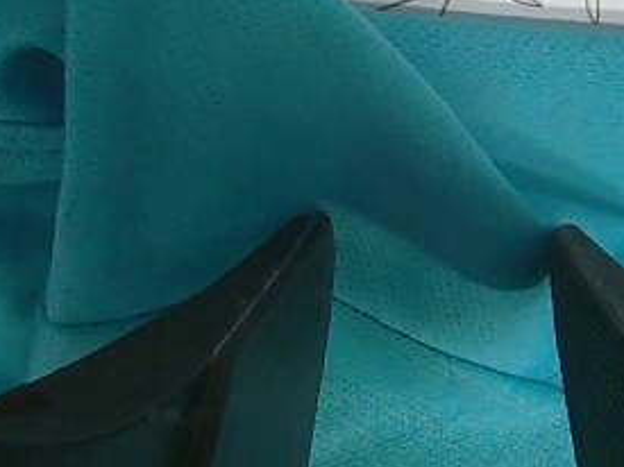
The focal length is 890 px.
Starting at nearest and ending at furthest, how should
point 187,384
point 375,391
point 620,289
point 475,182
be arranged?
point 187,384 → point 620,289 → point 475,182 → point 375,391

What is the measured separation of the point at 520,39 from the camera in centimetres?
14.7

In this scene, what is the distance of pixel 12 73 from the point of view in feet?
0.413

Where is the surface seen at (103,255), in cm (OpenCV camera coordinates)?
(-3.0, 0.3, 13.7)

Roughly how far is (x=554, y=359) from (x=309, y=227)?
0.057 metres

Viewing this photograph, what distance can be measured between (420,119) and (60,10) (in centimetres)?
5.1

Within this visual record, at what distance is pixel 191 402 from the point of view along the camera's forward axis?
8.0 centimetres

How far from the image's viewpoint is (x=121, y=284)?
0.464 ft

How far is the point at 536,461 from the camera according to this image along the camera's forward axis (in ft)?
0.551

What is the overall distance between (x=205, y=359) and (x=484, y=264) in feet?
0.226

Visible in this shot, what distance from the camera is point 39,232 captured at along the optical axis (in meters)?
0.143

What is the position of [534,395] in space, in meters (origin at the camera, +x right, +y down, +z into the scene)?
(0.041, 0.030, 0.165)

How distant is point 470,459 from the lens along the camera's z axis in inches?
6.55

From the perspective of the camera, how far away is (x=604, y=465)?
9.5 centimetres

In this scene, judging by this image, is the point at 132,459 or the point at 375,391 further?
the point at 375,391

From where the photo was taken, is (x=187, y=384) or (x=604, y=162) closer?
(x=187, y=384)

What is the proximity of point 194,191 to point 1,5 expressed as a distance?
0.118 feet

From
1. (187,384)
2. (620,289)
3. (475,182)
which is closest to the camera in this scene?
(187,384)

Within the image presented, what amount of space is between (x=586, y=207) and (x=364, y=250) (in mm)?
48

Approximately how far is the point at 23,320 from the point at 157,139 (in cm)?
4.3

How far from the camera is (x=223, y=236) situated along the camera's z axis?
0.460ft

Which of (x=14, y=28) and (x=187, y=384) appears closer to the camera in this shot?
(x=187, y=384)

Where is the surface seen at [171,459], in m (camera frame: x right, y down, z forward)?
(-0.010, 0.016, 0.070)
